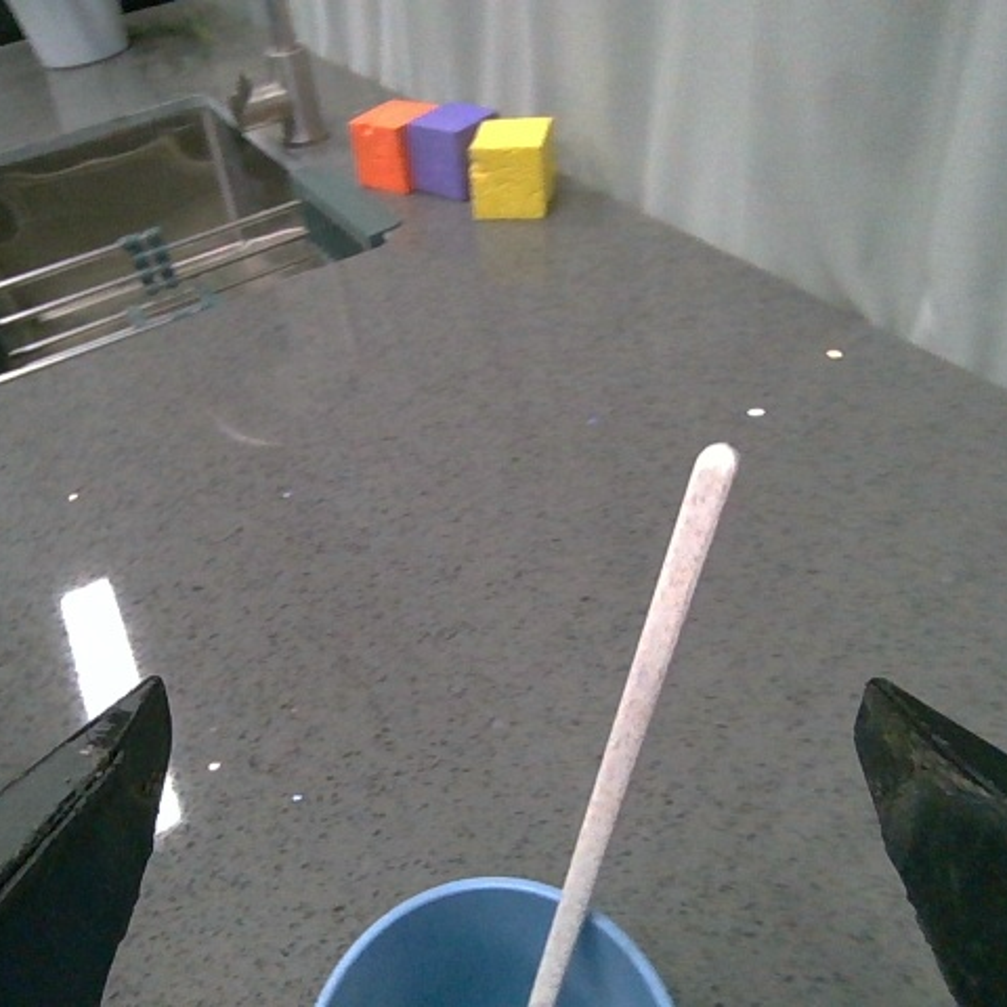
Measured across, the yellow block seen at x=515, y=147 comes to 7 centimetres.
Comparing the yellow block seen at x=515, y=147 and the faucet, the smaller distance from the camera belongs to the yellow block.
The 3D distance between the purple block seen at x=443, y=131 and the yellow block seen at x=515, y=147 comes to 8 centimetres.
